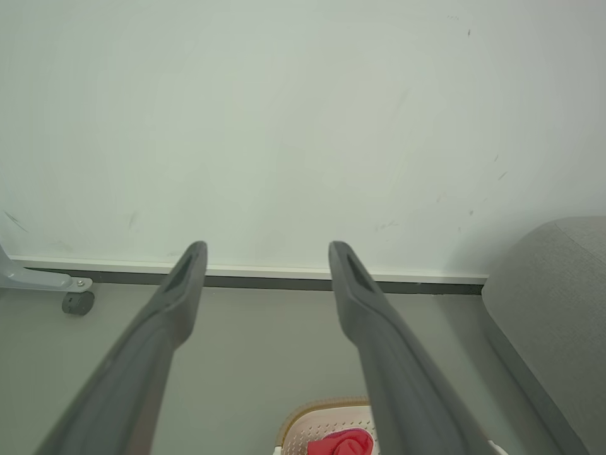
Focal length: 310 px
Is it point (132, 97) or point (206, 227) that's closer to the camera? Answer: point (132, 97)
the depth at point (171, 183) (centimetres)? Roughly is fine. Answer: 61
Estimate the distance between the camera and point (368, 47). Give it in centimetres. Roughly is fine. Answer: 53
Need to know if point (132, 52) is further from the camera than point (552, 54). Write 1 for yes and 0 for no. Answer: 0
How far does the camera sit from point (564, 387) (centimetres)? Roughly is fine. Answer: 50
